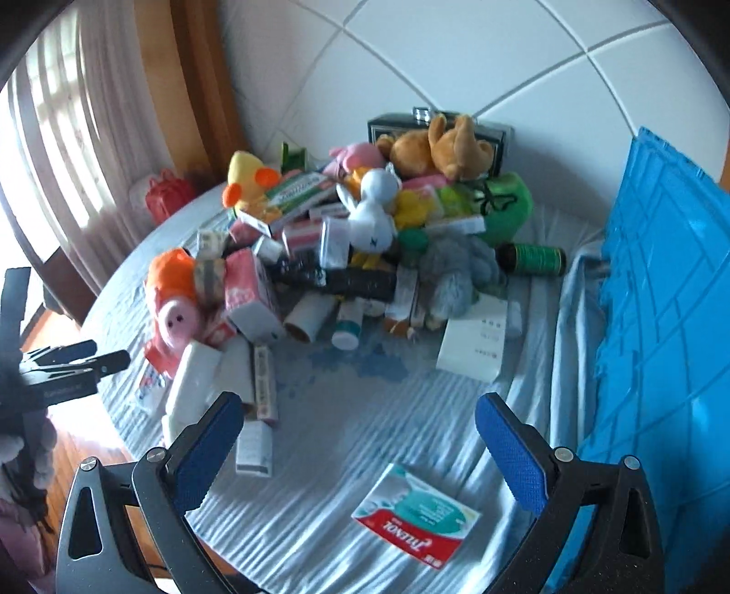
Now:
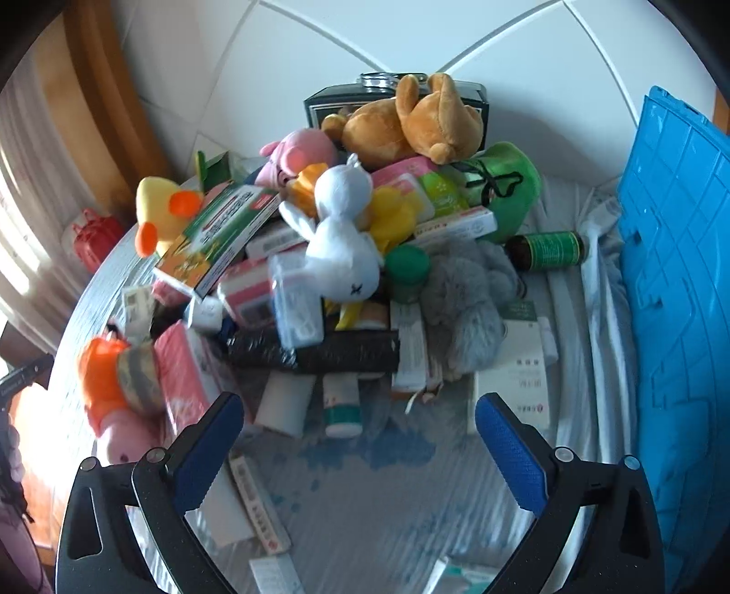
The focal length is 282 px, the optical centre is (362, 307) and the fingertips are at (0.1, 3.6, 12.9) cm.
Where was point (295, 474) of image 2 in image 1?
[300, 370]
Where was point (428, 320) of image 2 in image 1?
[420, 279]
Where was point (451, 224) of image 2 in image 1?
[452, 222]
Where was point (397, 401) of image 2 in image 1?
[388, 332]
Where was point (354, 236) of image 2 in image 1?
[380, 212]
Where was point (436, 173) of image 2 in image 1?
[451, 188]
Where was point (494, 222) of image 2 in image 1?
[483, 225]
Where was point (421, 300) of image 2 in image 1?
[419, 266]
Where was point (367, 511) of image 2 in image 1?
[345, 408]
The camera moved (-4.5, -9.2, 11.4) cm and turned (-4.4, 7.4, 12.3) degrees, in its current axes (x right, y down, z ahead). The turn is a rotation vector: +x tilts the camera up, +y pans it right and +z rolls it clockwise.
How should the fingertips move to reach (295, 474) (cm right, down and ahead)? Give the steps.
In image 1: (300, 370)
Lens distortion: too large to triangulate
Depth ≈ 24.4 cm
Right of the camera ≈ -6.8 cm
Down from the camera ≈ 16.9 cm
From the fingertips = (right, down, depth) − fingertips = (-6.8, 16.9, 24.4) − (0.1, 3.6, 12.9) = (-6.9, 13.3, 11.5) cm
Between the fingers? no
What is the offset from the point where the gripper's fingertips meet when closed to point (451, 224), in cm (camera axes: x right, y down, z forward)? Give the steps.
In image 1: (452, 222)
Lens distortion: small
Corrected for the turn = (452, 222) rotated by (4.4, -7.4, -12.3) degrees = (393, 187)
Parallax in x = 393 − 451 = -58 px
Pixels from centre = 393 − 362 = 31 px
Depth = (focal length × move right − pixels from centre × move ahead) ÷ parallax = (282 × (-4.5) − 31 × 11.4) ÷ (-58) = (-1269 − 353.4) ÷ (-58) = -1622.4 ÷ (-58) = 28.0 cm
Right of the camera ≈ 9.4 cm
Down from the camera ≈ -8.8 cm
From the fingertips = (right, down, depth) − fingertips = (9.4, -8.8, 28.0) − (0.1, 3.6, 12.9) = (9.3, -12.4, 15.1) cm
Between the fingers? no
